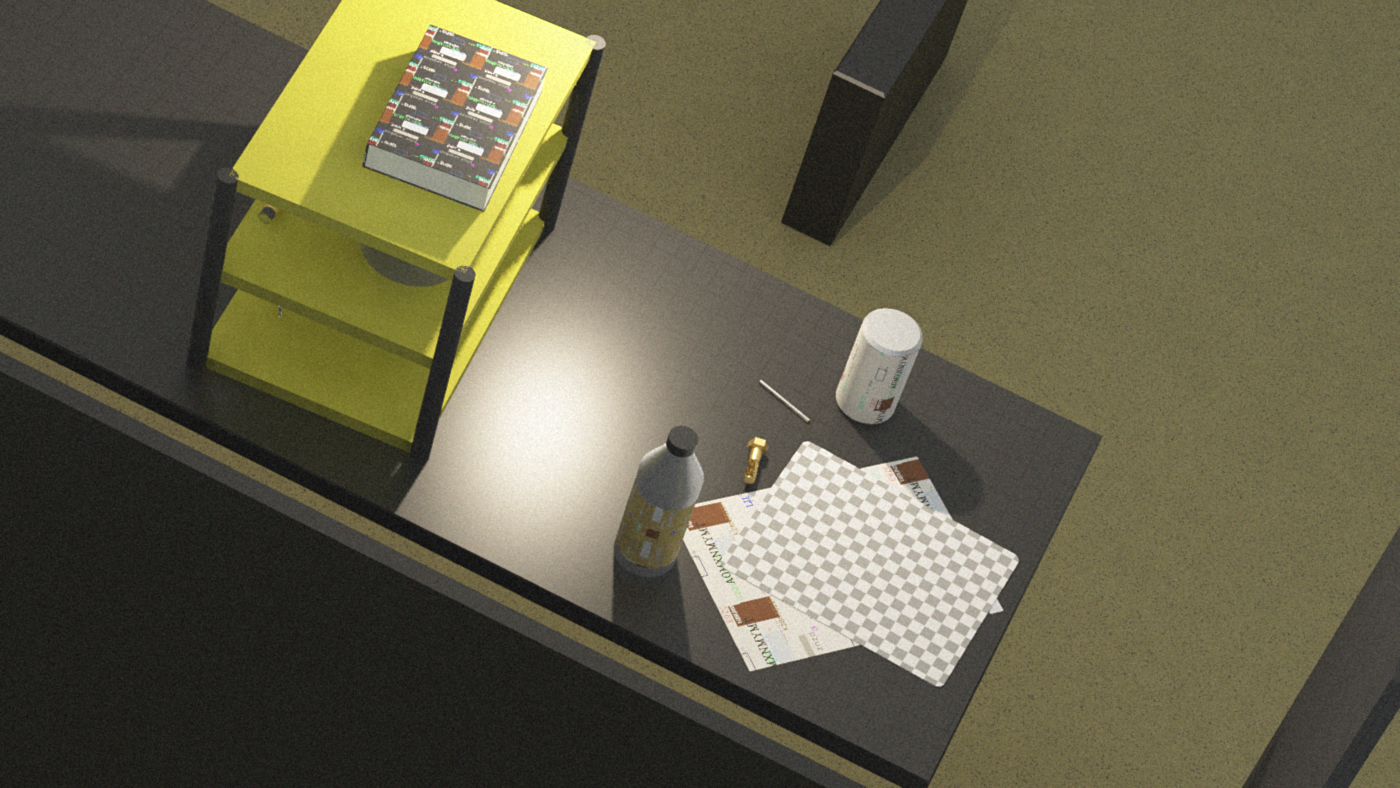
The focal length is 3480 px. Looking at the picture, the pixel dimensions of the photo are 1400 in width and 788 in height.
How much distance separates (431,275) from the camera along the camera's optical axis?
3.520m

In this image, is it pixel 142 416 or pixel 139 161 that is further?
pixel 142 416

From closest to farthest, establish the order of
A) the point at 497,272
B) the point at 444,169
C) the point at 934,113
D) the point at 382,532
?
the point at 444,169
the point at 497,272
the point at 382,532
the point at 934,113

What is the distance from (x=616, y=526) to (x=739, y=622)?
165 millimetres

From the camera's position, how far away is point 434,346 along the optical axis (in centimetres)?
348.2

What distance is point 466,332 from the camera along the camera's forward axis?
3683 millimetres

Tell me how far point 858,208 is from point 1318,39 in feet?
3.016

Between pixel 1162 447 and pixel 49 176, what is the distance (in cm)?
175.5

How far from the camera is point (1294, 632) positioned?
15.267ft

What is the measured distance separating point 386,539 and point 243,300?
2.725ft

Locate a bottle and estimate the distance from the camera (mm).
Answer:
[660, 506], 3461 mm

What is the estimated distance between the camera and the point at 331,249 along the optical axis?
11.597 feet

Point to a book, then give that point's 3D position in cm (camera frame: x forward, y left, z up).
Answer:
(455, 118), at (345.4, 24.2, 27.3)

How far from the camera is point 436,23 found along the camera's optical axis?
358.4 centimetres

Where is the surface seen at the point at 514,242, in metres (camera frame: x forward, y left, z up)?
(3.781, 0.201, 0.164)

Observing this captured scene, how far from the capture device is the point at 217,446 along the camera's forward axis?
445.7 centimetres

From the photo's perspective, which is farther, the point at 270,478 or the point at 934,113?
the point at 934,113

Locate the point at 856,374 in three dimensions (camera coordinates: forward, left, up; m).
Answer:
(3.699, -0.166, 0.021)

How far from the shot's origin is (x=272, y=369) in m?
3.593
